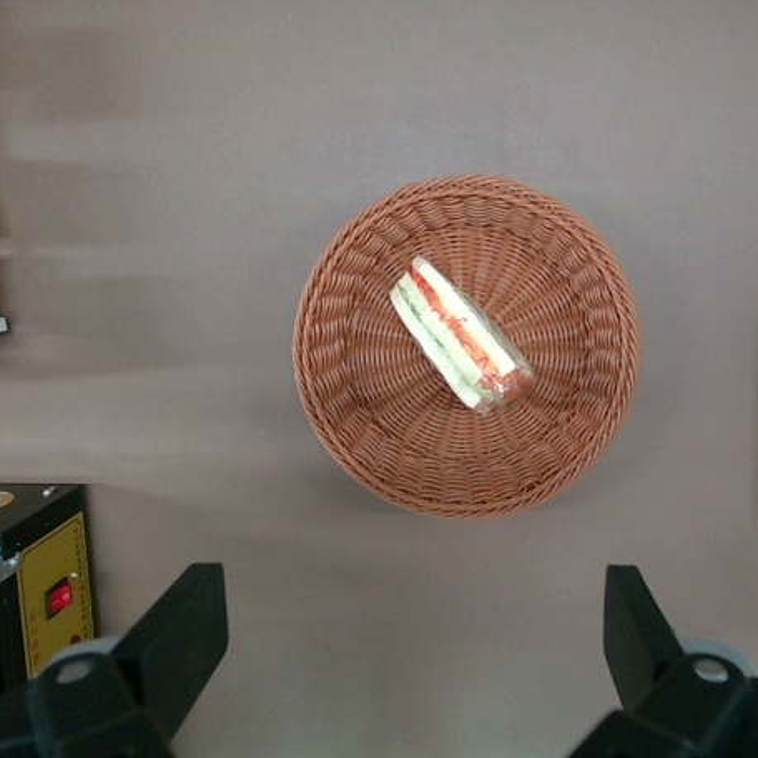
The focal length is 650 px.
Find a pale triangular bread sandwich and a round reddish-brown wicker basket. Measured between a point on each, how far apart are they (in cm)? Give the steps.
Pale triangular bread sandwich: at (461, 336), depth ≈ 49.8 cm
Round reddish-brown wicker basket: at (351, 442), depth ≈ 57.0 cm
Difference in the image plane ≈ 13.3 cm
Depth difference = 57.0 - 49.8 = 7.2 cm
Distance = √(difference in the image plane² + depth difference²) = √(13.3² + 7.2²) = 15.1 cm
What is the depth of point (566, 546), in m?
0.636
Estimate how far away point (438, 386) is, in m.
0.597
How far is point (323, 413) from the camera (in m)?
0.557
